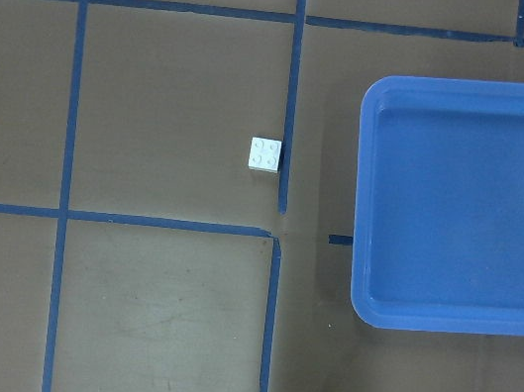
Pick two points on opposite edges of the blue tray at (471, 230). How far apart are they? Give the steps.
True span ~ 26.3 cm
Opposite edges: (469, 332), (482, 81)
Apparent span = sqrt((482 - 469)**2 + (332 - 81)**2) = 251 px
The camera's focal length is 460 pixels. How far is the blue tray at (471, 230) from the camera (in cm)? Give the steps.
Depth = focal length * true span / apparent span = 460 * 26.3 / 251 = 48.2 cm
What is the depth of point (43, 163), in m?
0.512
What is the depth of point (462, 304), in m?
0.514
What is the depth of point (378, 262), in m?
0.513
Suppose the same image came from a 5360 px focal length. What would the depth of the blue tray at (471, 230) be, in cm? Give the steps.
Depth = focal length * true span / apparent span = 5360 * 26.3 / 251 = 561.6 cm
